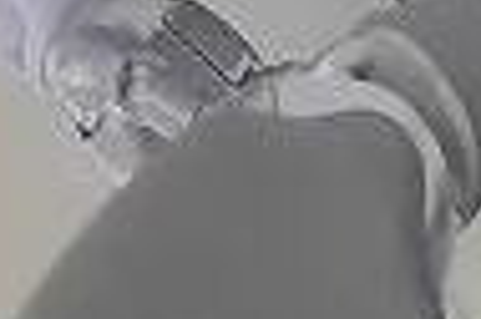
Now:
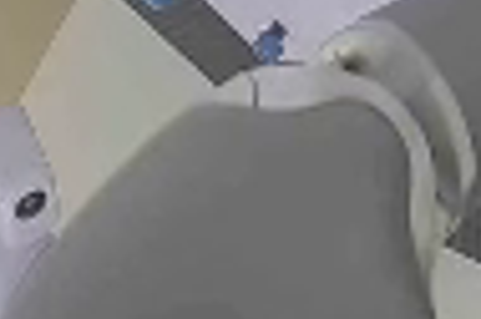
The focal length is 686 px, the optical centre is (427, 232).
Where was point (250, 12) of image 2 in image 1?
out of view
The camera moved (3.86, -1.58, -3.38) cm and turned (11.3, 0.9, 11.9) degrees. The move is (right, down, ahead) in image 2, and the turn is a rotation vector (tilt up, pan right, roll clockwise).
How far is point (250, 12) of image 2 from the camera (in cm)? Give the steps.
Match in image 1: out of view, so can't triangulate
Estimated depth ≈ 30.0 cm
